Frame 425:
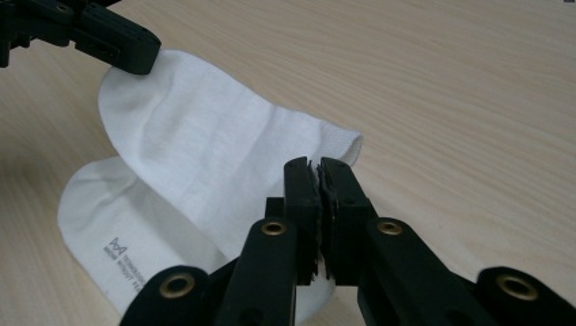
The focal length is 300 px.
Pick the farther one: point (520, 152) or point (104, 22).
Point (520, 152)

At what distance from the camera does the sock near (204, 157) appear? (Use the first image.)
165 millimetres

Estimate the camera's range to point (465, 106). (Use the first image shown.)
251 millimetres

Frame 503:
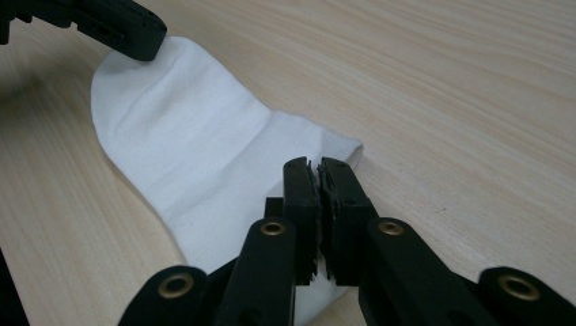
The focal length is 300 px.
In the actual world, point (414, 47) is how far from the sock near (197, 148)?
144 millimetres

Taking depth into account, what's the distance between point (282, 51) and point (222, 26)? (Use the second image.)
58 millimetres

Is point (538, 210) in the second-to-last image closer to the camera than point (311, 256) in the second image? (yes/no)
No

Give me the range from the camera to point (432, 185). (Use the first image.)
209 millimetres

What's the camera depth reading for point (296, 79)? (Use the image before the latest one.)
285 millimetres

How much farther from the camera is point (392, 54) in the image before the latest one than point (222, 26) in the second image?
75 millimetres

